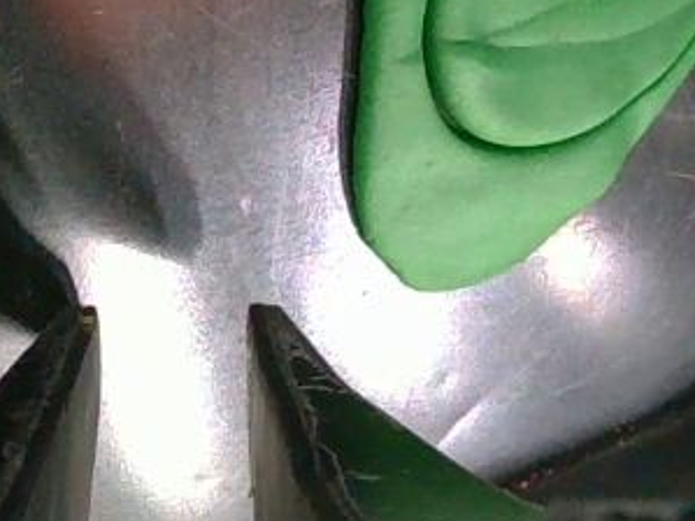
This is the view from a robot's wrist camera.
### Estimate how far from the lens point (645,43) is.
About 6.9 in.

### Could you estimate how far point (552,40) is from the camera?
About 6.3 in.

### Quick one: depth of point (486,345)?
About 8.7 in.

